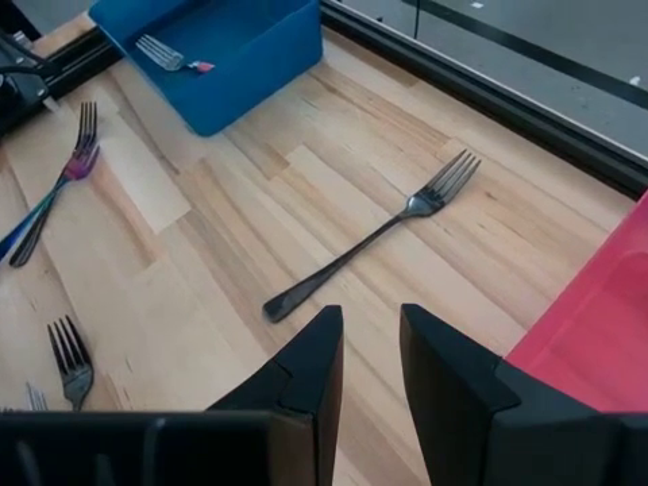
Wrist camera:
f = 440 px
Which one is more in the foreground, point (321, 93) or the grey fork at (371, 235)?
The grey fork at (371, 235) is nearer.
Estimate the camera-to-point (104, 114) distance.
About 0.532 metres.
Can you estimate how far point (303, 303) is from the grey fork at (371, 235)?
Just about 0.076 metres.
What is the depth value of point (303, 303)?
About 0.334 metres.
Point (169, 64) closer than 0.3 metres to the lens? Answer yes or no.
No
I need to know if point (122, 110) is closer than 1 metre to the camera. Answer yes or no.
Yes
